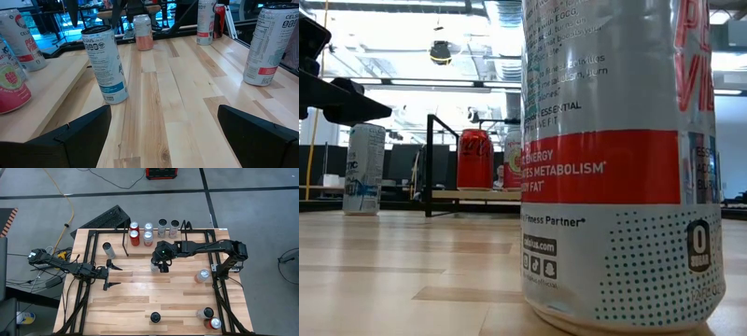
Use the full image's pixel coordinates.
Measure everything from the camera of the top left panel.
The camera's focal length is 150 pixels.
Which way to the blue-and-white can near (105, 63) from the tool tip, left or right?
Left.

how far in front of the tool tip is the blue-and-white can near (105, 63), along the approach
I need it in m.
0.173m.

